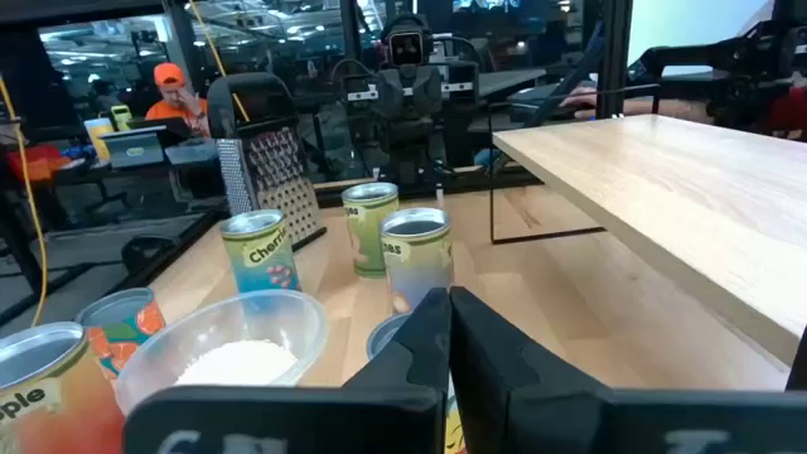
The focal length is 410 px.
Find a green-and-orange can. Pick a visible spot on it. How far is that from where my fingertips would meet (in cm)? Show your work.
Where the fingertips would meet: pixel (445, 302), depth ≈ 11.0 cm
Green-and-orange can: pixel (368, 199), depth ≈ 46.1 cm
Ahead = object depth - fingertip depth = 46.1 - 11.0 = 35.1 cm
Right of the fingertips ≈ -5.3 cm
Down from the fingertips ≈ -5.4 cm
Total distance = √(ahead² + right² + down²) = √(35.1² + (-5.3)² + (-5.4)²) = 35.9 cm
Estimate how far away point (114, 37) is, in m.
3.178
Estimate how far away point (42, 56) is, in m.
3.129
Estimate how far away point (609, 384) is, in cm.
30.3
